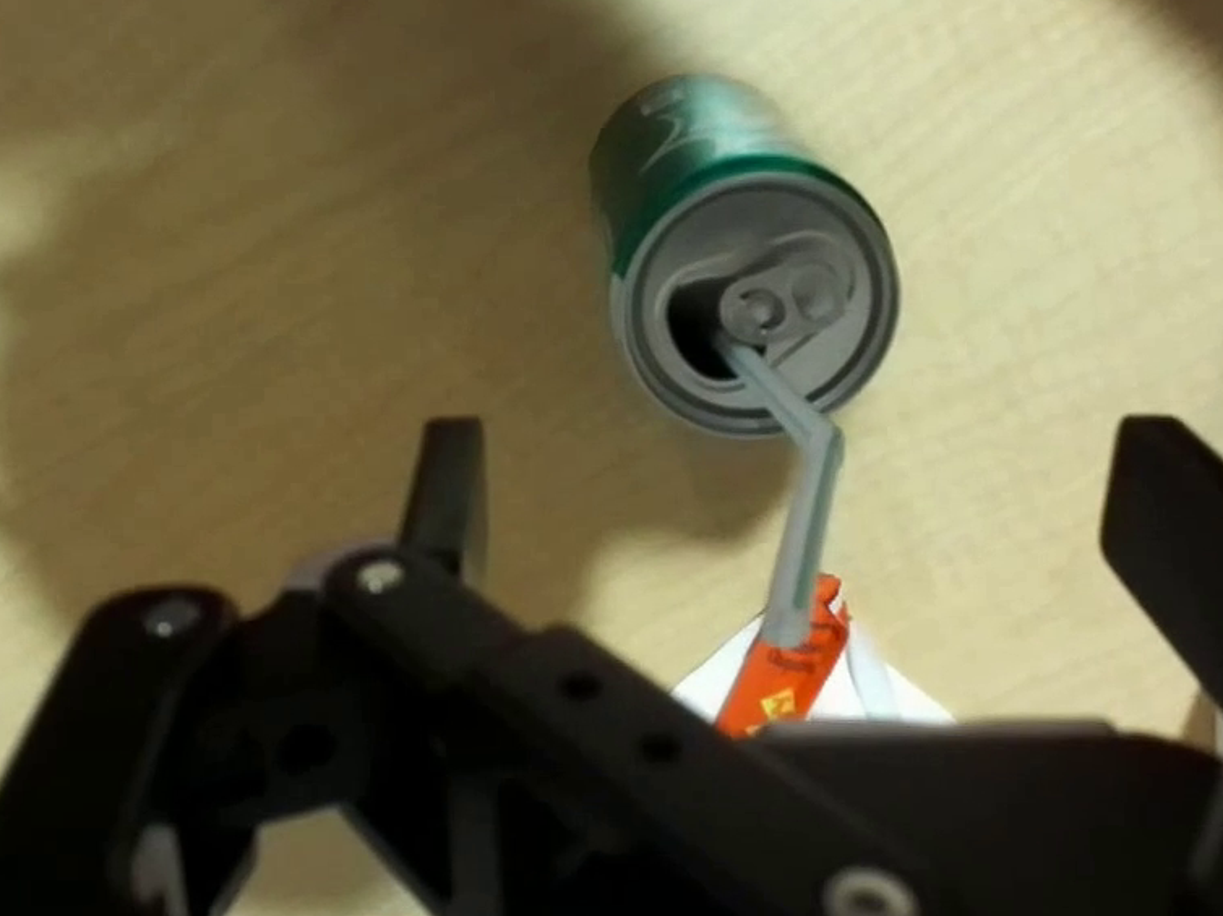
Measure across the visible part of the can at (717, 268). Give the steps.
True span: about 5.2 cm
Opposite edges: (626, 357), (825, 166)
Span in the image = sqrt((825 - 626)^2 + (357 - 166)^2) = 276 px
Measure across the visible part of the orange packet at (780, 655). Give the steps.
True span: about 2.5 cm
Opposite edges: (756, 641), (824, 681)
Span in the image = sqrt((824 - 756)^2 + (681 - 641)^2) = 79 px
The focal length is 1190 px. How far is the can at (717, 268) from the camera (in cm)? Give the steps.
Distance = focal length * true span / span in the image = 1190 * 5.2 / 276 = 22.4 cm
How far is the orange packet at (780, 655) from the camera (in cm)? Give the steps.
Distance = focal length * true span / span in the image = 1190 * 2.5 / 79 = 37.7 cm
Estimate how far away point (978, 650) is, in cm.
38.4
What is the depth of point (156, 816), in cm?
8.7
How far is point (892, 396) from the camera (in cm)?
34.9
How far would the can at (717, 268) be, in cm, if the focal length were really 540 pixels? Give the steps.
Distance = focal length * true span / span in the image = 540 * 5.2 / 276 = 10.2 cm
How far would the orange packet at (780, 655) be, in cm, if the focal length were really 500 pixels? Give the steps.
Distance = focal length * true span / span in the image = 500 * 2.5 / 79 = 15.8 cm
